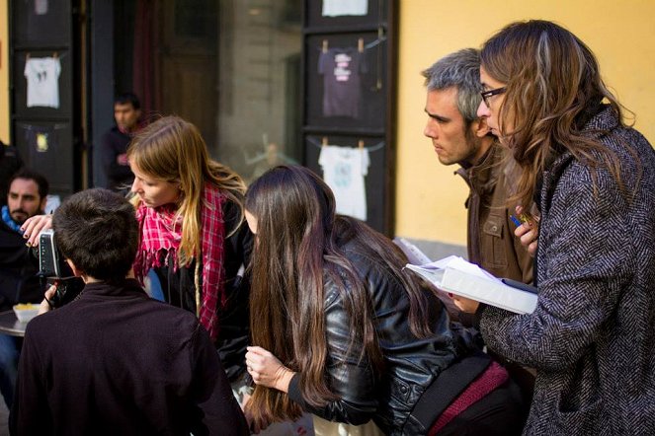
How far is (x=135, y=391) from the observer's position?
7.89 feet

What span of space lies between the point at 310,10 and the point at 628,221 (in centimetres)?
482

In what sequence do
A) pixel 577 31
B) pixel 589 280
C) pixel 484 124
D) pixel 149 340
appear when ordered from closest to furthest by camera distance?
1. pixel 589 280
2. pixel 149 340
3. pixel 484 124
4. pixel 577 31

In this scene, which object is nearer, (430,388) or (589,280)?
(589,280)

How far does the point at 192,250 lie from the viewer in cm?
360

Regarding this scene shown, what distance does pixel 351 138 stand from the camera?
21.0 feet

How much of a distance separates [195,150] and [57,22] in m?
5.00

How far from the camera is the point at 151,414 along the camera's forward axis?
2.43 m

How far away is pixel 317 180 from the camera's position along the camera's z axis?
2857 millimetres

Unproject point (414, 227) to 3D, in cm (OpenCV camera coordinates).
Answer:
(59, 6, 620)

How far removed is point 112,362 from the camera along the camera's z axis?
2377 mm

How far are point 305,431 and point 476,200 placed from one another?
129cm

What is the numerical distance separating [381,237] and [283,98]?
4.60 meters

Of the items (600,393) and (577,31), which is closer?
(600,393)

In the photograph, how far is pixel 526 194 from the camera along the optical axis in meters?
2.26

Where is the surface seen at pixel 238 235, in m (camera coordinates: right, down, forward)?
(-0.36, 0.07, 3.72)

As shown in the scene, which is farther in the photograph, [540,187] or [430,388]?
[430,388]

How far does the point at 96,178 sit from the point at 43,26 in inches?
56.2

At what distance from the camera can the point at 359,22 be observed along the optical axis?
625cm

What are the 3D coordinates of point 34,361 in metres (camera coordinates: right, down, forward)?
(-0.76, 0.37, 2.38)

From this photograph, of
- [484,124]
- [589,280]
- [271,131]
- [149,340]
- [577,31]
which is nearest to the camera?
[589,280]

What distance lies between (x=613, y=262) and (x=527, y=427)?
19.3 inches

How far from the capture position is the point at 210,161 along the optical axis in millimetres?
3807
